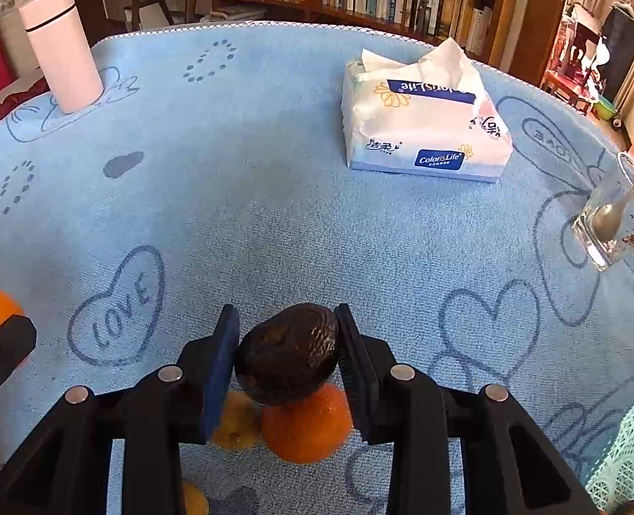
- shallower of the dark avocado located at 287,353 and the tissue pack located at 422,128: dark avocado
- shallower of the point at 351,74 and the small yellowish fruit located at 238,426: small yellowish fruit located at 238,426
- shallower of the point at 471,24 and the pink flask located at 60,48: pink flask located at 60,48
